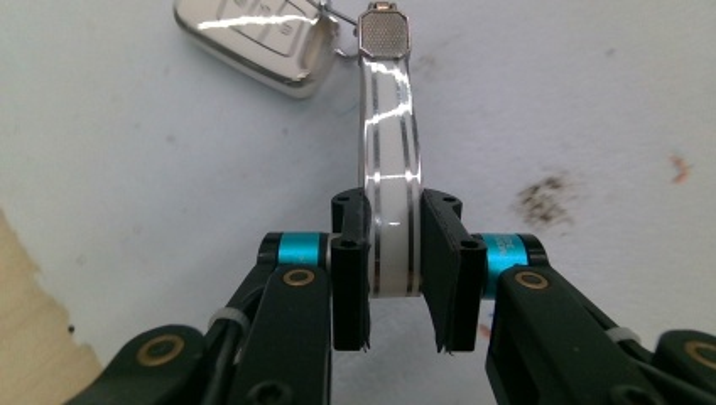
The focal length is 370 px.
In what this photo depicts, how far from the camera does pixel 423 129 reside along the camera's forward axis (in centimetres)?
15.0

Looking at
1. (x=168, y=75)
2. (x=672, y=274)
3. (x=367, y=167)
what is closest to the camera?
(x=367, y=167)

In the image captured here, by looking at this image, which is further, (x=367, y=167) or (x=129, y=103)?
(x=129, y=103)

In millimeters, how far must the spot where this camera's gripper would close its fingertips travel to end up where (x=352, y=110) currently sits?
62

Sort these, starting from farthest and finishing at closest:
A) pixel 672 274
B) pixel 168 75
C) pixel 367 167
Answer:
pixel 168 75 → pixel 672 274 → pixel 367 167

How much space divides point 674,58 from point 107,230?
244 mm

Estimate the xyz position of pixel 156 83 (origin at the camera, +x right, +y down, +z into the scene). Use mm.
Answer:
(-88, -52, 159)

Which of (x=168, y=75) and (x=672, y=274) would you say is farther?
(x=168, y=75)

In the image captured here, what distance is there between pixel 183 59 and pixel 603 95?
0.584 feet

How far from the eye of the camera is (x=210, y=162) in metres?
0.15

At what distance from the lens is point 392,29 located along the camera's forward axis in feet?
0.35

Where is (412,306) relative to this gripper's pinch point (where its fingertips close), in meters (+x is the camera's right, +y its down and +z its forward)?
(0.012, 0.033, 0.029)

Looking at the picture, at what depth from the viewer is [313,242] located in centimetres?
8.6

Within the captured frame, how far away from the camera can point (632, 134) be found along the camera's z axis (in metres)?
0.15

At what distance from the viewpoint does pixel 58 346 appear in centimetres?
14.9

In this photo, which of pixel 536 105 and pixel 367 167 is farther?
pixel 536 105

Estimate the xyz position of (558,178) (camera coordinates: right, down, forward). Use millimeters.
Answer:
(80, -10, 145)

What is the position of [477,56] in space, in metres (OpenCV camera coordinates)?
(0.050, -0.061, 0.153)

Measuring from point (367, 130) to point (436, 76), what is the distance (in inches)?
2.80

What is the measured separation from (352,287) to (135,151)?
0.13 m

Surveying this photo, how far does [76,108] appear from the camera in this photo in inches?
6.26

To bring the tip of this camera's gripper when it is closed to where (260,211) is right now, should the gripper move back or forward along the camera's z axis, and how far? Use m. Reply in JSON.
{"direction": "forward", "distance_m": 0.036}

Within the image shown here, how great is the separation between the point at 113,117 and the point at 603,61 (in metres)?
0.21

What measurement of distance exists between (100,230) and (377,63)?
0.437 feet

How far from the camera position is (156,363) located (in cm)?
5.5

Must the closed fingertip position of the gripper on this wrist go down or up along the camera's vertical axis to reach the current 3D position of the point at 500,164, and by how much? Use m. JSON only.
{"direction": "up", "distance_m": 0.023}

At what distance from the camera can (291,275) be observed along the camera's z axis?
0.238 ft
